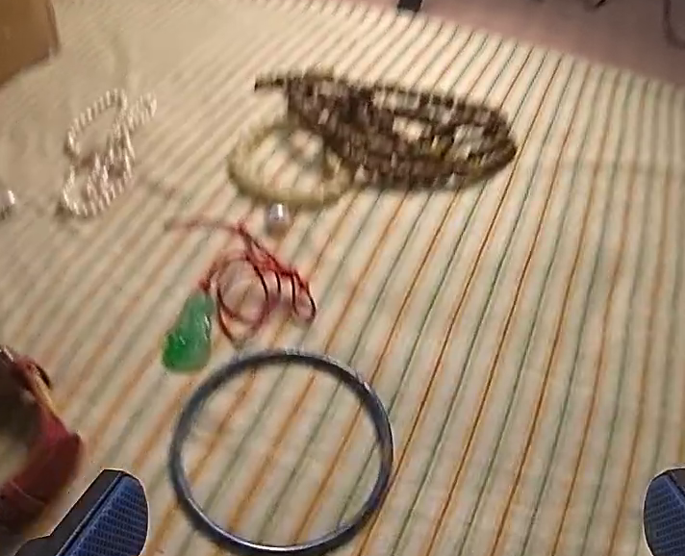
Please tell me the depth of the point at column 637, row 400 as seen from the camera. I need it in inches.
7.4

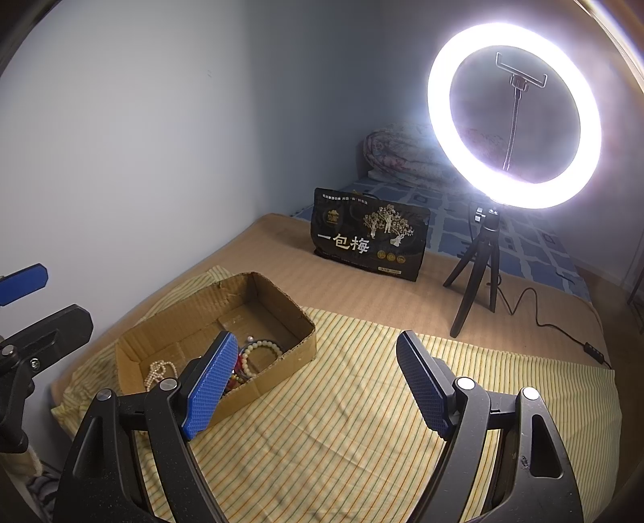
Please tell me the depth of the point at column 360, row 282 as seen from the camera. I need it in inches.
18.3

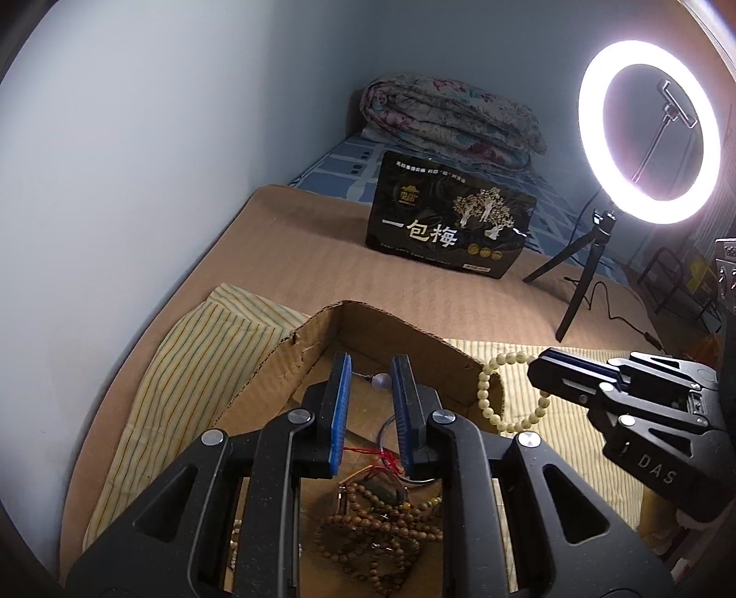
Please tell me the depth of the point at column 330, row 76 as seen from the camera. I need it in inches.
23.2

